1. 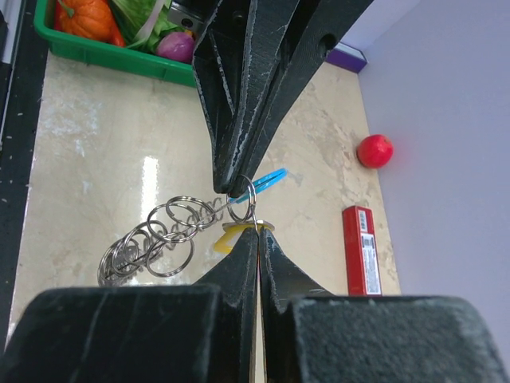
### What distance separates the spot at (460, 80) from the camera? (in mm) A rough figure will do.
approx. 620 millimeters

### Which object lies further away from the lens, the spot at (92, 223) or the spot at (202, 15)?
the spot at (92, 223)

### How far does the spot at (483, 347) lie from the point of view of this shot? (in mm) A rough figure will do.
approx. 30 millimeters

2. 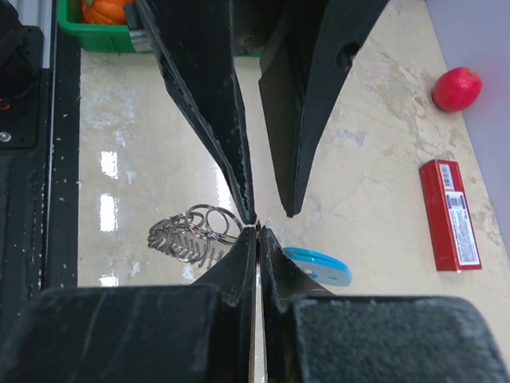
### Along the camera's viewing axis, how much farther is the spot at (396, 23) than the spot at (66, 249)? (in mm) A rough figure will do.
approx. 252 millimeters

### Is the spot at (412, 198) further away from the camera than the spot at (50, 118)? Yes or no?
yes

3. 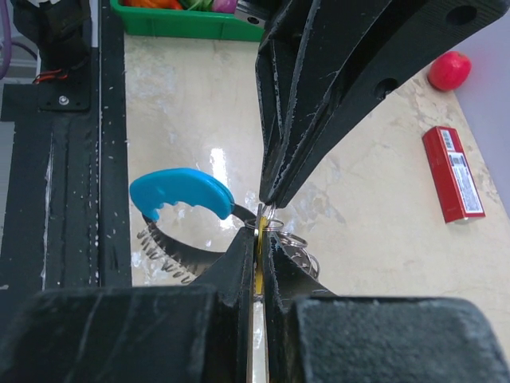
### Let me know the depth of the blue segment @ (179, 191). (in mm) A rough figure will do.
approx. 165 millimeters

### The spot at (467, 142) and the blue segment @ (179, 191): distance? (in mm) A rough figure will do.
approx. 708 millimeters

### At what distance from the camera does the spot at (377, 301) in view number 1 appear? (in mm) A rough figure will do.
approx. 33 millimeters

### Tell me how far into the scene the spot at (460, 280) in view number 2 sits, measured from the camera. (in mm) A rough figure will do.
approx. 525 millimeters

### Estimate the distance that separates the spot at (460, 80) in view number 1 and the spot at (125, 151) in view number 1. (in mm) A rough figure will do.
approx. 650 millimeters

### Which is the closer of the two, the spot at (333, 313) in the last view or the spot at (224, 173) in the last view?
the spot at (333, 313) in the last view

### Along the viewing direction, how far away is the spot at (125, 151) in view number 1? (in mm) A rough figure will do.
approx. 497 millimeters

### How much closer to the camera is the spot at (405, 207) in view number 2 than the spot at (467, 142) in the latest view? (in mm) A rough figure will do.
126 millimeters

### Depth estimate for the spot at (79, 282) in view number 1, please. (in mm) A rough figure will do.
approx. 417 millimeters

